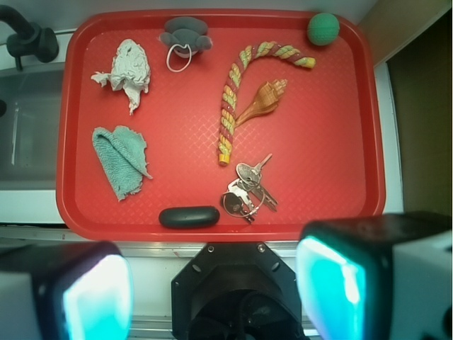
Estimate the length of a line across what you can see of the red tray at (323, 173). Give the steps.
Actual size ≈ 40.9 cm
Edges: (60, 125), (379, 125)
Size in the image = 379 − 60 = 319 px
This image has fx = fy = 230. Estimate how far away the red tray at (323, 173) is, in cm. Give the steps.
Depth = focal length × actual size / size in the image = 230 × 40.9 / 319 = 29.5 cm
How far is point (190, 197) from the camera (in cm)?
29.1
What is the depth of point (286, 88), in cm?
30.6
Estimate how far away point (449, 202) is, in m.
0.241
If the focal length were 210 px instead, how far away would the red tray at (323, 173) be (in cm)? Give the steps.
Depth = focal length × actual size / size in the image = 210 × 40.9 / 319 = 26.9 cm
